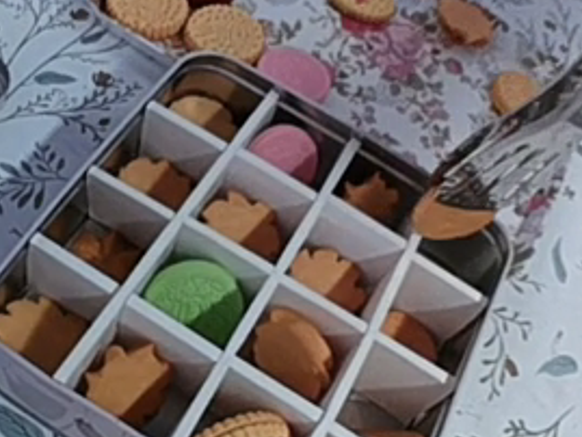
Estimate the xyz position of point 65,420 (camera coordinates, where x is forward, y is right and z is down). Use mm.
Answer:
(265, -85, 78)

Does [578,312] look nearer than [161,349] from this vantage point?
No

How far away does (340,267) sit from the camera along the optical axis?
33.7 cm

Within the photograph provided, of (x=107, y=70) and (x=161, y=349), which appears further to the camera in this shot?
(x=107, y=70)

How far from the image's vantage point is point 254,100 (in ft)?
1.189

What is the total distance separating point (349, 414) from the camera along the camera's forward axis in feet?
1.072

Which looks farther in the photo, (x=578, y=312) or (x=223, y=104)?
(x=578, y=312)

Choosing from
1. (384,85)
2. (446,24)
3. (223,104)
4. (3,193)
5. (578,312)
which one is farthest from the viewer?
(446,24)

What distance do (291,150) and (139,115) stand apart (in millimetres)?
74

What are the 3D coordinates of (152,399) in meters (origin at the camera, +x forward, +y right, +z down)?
(0.281, -0.054, 0.071)

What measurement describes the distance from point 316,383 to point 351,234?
0.072 m

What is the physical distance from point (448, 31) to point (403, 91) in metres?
0.079

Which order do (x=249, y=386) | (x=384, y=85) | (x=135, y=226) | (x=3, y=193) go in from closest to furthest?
1. (x=249, y=386)
2. (x=135, y=226)
3. (x=3, y=193)
4. (x=384, y=85)

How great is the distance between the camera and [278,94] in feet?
1.158

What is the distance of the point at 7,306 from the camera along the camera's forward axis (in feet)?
0.889

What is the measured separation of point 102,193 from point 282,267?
8.1 cm

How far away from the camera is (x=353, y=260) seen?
1.112 ft

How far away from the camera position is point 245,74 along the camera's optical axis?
35.2 centimetres

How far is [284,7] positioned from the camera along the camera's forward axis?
0.462 metres

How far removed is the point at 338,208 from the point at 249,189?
0.041 m

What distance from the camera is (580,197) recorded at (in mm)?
460

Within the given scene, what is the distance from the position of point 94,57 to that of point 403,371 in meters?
0.239

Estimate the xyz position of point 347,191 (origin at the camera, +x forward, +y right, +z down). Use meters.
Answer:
(0.347, 0.026, -0.013)
